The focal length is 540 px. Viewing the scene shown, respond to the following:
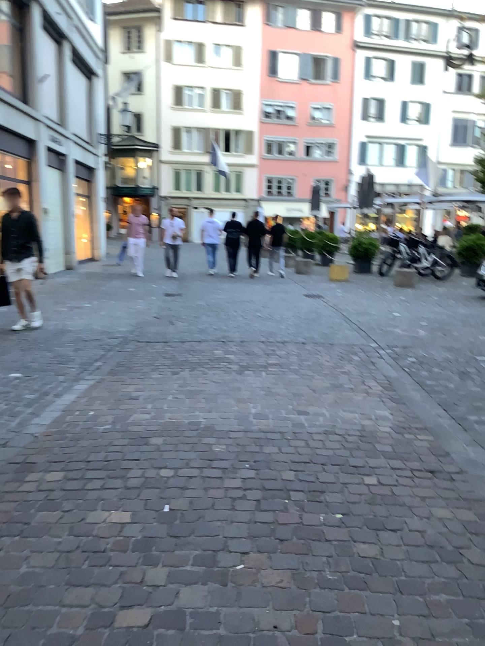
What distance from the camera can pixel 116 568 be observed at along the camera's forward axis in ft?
6.74

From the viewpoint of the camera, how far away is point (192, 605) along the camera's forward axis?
1.85 metres

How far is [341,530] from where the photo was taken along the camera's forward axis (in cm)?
233

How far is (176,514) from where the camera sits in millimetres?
2432

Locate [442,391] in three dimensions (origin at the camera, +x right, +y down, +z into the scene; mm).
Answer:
(1679, 631, 4523)

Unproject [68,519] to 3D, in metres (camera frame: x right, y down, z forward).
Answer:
(-0.77, 0.91, 2.41)

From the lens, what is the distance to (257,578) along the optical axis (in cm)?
200

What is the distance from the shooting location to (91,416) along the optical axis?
3.78 meters

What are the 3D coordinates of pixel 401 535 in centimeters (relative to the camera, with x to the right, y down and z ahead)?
(68, 94, 231)

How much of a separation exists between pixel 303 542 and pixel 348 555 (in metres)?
0.19

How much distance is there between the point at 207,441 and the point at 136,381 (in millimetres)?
1493

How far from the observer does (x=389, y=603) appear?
6.17ft

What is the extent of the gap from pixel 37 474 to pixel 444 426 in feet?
8.53

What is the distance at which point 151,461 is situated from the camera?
118 inches

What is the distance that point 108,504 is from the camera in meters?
2.54

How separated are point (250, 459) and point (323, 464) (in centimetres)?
41
